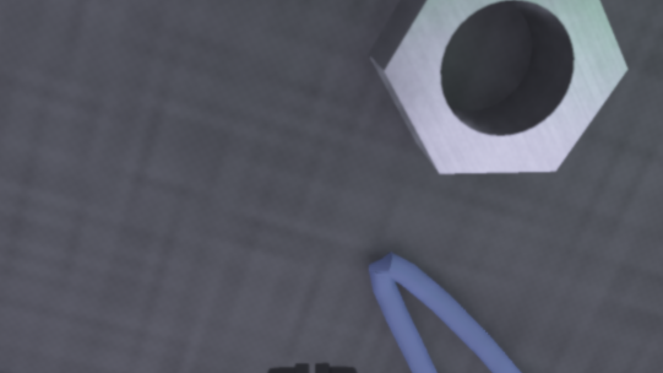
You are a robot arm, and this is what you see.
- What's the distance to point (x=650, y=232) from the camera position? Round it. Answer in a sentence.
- It's 16 centimetres away.
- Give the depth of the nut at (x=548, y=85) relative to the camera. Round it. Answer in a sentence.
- The depth is 13 centimetres.
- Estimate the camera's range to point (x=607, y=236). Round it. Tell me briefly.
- About 16 centimetres.
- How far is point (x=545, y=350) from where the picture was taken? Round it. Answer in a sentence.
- It's about 17 centimetres away.
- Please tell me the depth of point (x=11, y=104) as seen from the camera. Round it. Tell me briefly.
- 13 centimetres, roughly.
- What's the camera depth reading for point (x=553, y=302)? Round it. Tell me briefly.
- Estimated at 16 centimetres.
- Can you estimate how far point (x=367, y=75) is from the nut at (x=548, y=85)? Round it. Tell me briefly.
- Approximately 4 centimetres.
